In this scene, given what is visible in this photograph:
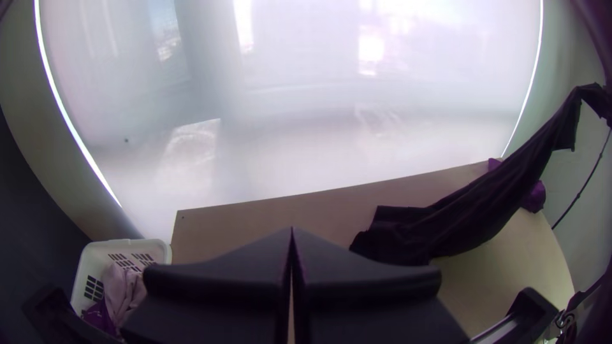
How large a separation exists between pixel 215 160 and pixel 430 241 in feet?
1.952

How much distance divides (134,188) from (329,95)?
2.299 feet

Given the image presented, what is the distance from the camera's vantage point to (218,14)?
349 millimetres

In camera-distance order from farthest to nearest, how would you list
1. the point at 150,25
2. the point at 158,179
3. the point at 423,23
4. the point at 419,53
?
the point at 158,179 → the point at 419,53 → the point at 423,23 → the point at 150,25

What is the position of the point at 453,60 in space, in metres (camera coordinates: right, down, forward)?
(0.485, -0.344, 0.451)

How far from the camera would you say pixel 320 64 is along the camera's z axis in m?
0.458

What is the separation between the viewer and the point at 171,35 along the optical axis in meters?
0.356

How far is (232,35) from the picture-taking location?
38.7 cm

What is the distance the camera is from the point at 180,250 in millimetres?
456

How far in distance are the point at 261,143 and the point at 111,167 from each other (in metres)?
0.526

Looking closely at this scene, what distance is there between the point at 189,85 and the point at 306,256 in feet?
1.680

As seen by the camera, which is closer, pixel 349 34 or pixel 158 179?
pixel 349 34

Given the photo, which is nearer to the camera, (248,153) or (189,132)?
(189,132)

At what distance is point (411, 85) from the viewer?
1.669 feet

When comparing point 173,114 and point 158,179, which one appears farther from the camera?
point 158,179

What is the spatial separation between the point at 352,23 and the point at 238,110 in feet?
1.127

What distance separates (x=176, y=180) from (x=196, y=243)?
25.7 centimetres

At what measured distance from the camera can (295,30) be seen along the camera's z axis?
39.7 centimetres

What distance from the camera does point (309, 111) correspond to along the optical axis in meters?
0.539

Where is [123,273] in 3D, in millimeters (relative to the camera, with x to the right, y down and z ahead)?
(-534, 312, 502)

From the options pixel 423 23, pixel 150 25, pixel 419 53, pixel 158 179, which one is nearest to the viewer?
pixel 150 25

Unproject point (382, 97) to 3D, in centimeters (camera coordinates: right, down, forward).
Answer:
(24.7, -21.2, 53.0)

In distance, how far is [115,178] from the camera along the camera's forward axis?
59.0 centimetres
